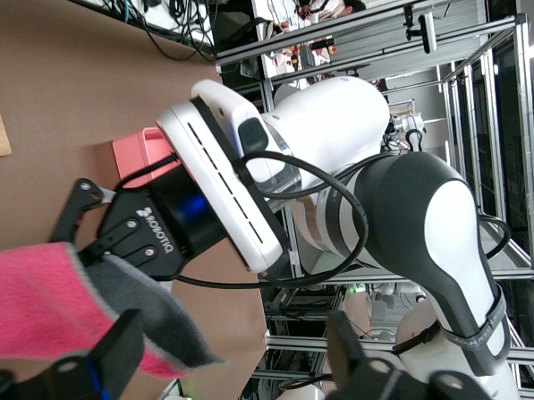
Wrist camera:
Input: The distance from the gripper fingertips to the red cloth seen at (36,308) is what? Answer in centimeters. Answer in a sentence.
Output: Measured from the fingertips, the red cloth is 13.5 centimetres away.
